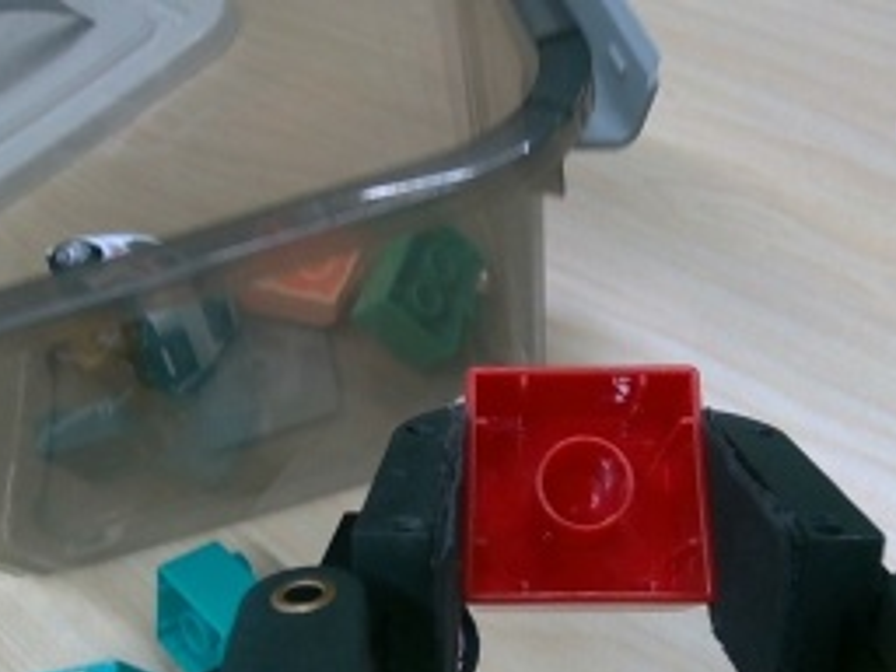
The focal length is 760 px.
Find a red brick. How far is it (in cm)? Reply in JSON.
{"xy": [586, 509], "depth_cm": 10.5}
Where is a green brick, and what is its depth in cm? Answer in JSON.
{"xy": [425, 295], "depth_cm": 17.8}
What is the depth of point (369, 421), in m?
0.219
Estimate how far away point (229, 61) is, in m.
0.395
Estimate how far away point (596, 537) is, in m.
0.101
